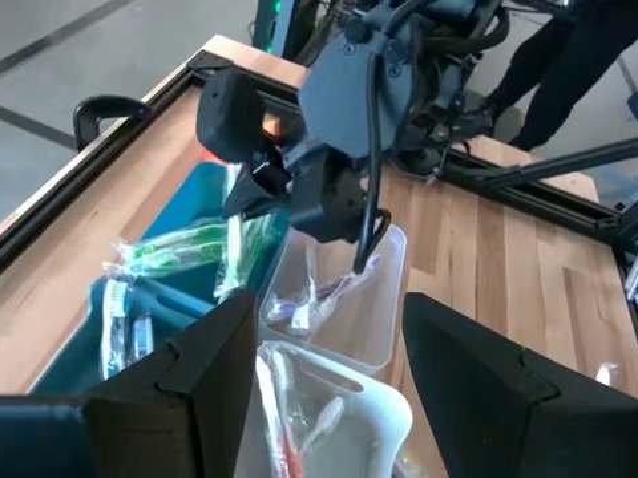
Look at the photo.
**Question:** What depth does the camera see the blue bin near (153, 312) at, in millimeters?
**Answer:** 377 mm

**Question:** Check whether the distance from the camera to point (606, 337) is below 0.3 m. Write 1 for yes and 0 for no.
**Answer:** 0

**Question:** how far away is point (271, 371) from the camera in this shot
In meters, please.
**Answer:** 0.340 m

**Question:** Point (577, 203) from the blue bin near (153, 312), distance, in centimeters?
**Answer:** 67.8 cm

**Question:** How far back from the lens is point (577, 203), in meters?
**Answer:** 0.723 m

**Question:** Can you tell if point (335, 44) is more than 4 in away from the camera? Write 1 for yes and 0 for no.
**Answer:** 1

